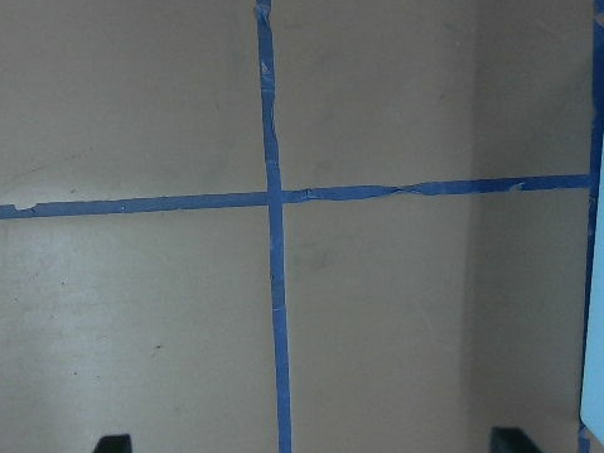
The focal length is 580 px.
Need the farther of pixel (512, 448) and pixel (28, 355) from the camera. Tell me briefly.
Checking pixel (512, 448) against pixel (28, 355), the farther from the camera turns out to be pixel (28, 355).

